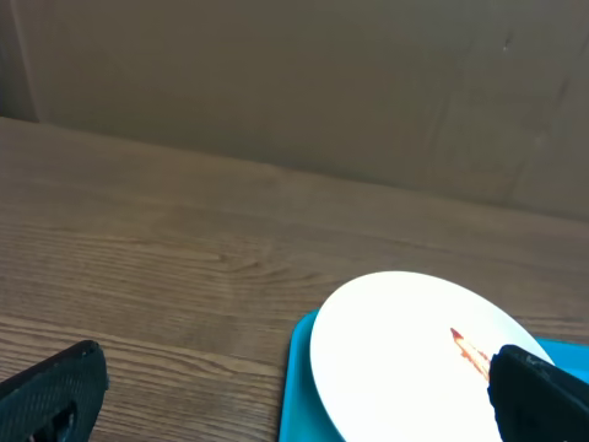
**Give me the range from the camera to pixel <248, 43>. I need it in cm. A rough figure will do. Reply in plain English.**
Along the camera's viewing axis, pixel <248, 43> is 53 cm out.

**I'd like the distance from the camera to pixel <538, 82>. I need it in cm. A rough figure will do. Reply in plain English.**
The photo places pixel <538, 82> at a depth of 52 cm.

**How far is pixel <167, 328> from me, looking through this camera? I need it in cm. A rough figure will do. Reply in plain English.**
Pixel <167, 328> appears at a camera distance of 32 cm.

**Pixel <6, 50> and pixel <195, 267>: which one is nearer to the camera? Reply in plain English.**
Of pixel <195, 267> and pixel <6, 50>, the one nearer the lens is pixel <195, 267>.

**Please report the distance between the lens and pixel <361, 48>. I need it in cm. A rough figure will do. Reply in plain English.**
The camera sees pixel <361, 48> at a depth of 52 cm.

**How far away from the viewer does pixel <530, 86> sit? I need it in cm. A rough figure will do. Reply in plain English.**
The distance from the camera to pixel <530, 86> is 52 cm.

